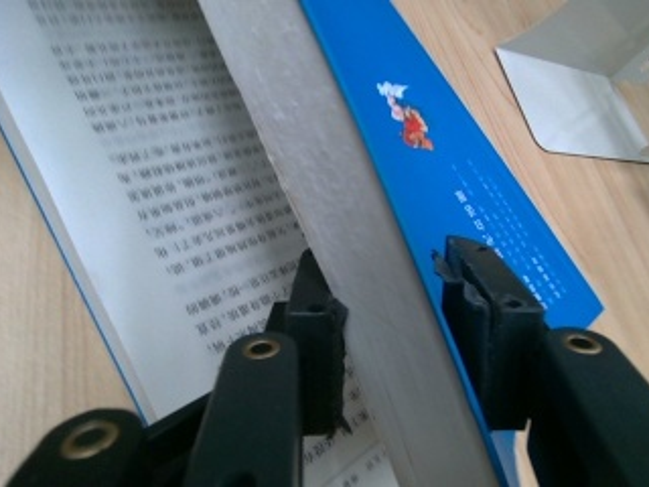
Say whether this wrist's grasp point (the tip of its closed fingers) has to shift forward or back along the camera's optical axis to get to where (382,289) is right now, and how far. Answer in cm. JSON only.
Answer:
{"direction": "back", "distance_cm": 3.3}

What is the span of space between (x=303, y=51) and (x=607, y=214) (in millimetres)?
255

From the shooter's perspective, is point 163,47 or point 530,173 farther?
point 530,173

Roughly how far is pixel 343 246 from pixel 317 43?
3.9 centimetres

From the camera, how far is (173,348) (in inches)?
5.41

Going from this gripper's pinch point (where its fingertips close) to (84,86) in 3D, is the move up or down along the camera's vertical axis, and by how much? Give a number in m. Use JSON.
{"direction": "up", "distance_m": 0.064}

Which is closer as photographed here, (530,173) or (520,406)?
(520,406)

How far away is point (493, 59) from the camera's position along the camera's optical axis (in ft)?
0.945

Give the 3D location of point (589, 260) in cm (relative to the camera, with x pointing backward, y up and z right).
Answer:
(-23.6, -1.0, 14.8)

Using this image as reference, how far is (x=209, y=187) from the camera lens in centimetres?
16.6

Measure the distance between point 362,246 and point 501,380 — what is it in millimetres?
33

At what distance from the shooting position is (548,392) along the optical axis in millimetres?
64

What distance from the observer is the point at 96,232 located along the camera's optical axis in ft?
0.474

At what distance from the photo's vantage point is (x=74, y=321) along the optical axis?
131 millimetres

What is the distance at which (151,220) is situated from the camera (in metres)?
0.153

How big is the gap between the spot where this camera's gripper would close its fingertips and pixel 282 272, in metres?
0.060

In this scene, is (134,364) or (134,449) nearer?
(134,449)

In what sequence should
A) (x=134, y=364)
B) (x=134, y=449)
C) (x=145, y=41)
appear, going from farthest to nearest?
(x=145, y=41) > (x=134, y=364) > (x=134, y=449)

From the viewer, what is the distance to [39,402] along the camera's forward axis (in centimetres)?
12.0

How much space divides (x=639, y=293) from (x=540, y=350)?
0.227m

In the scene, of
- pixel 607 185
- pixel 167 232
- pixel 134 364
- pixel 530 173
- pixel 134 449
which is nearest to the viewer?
pixel 134 449

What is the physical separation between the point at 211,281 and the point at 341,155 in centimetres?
8.6

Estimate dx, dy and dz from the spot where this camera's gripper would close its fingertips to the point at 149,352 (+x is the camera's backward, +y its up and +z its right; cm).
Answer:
(-2.3, -2.6, -6.9)

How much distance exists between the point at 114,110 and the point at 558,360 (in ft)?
0.541

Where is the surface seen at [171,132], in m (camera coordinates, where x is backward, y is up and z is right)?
(-0.170, 0.042, -0.057)

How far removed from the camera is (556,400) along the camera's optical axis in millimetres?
61

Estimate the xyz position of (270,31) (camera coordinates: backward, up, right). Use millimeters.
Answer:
(-85, 41, -10)
